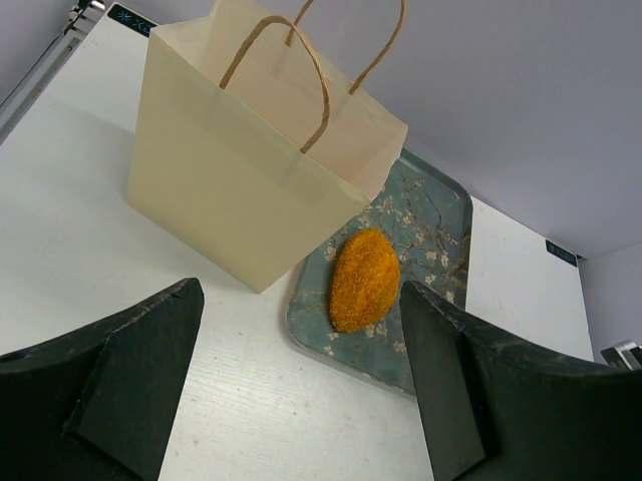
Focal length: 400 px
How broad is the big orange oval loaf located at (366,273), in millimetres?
99
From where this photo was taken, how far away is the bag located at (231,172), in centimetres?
36.0
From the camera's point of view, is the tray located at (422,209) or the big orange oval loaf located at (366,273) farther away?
tray
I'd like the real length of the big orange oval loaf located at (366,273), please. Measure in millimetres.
149
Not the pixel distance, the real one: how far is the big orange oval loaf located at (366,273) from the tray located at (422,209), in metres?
0.250
